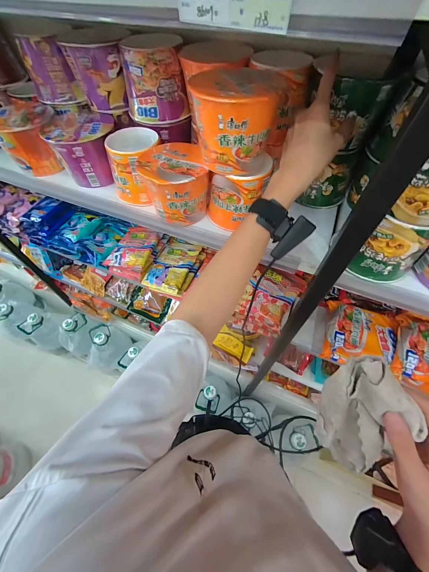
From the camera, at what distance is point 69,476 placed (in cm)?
15.4

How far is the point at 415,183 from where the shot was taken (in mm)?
268

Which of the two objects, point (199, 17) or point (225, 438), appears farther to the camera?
point (225, 438)

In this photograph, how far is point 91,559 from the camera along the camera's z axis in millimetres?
131

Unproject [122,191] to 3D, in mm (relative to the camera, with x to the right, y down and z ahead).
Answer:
(-195, -199, 487)

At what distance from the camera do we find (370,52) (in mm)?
383

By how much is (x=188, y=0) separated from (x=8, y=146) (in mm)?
508

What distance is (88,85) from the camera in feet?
1.567

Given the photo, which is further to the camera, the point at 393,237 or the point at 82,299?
the point at 82,299

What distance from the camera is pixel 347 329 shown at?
0.564 metres

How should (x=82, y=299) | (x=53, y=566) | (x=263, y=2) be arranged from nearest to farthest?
(x=53, y=566)
(x=263, y=2)
(x=82, y=299)

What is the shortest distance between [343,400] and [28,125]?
2.411 ft

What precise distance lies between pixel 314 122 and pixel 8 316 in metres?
1.744

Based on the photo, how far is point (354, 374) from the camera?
24.9 centimetres

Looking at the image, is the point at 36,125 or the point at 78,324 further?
the point at 78,324

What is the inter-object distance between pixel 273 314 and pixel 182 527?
0.405 m

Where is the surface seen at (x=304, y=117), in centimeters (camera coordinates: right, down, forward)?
(12.3, -23.1, 31.6)

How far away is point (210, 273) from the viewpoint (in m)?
0.310

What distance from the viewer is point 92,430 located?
18.9 centimetres

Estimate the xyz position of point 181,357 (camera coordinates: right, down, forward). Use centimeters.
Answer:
(-3.6, 7.8, 25.0)

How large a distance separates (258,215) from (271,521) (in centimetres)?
35.9

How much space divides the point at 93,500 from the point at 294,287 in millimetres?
519

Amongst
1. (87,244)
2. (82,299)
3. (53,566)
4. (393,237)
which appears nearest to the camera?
(53,566)
